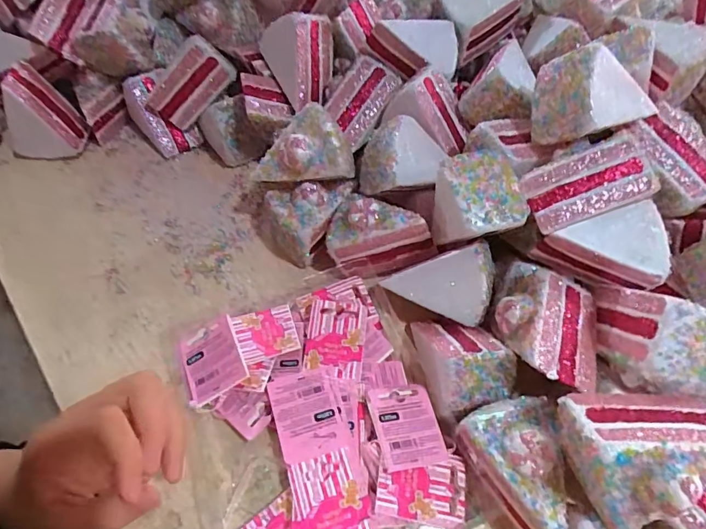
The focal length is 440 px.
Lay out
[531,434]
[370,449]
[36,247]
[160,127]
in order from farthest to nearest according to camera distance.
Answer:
1. [160,127]
2. [36,247]
3. [370,449]
4. [531,434]

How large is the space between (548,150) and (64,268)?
0.431m

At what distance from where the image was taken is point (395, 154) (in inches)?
14.10

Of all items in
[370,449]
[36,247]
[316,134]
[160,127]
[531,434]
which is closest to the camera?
[531,434]

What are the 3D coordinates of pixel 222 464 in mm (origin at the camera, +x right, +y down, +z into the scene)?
(-91, 140, 305)

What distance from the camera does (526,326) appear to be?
11.66 inches

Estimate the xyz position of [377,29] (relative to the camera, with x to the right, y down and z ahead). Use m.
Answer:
(0.022, -0.219, 0.406)

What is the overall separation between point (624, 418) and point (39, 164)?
578 mm

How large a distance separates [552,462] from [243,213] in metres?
0.343

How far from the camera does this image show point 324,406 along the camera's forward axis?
31.3cm

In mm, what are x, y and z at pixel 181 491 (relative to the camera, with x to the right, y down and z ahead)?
(-116, 154, 294)

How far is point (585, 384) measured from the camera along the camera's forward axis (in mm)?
273

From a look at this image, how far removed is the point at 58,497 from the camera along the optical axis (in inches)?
9.37

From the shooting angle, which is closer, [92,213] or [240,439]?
[240,439]

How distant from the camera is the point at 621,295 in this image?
11.96 inches

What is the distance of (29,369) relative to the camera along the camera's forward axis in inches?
42.38

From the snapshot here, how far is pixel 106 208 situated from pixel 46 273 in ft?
0.280

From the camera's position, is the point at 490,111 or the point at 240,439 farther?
the point at 490,111

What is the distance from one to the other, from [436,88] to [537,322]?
225mm

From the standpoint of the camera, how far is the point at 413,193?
0.393 meters

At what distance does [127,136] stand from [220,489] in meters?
0.401

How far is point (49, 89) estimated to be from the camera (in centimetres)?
45.4

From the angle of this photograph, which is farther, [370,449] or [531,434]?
[370,449]
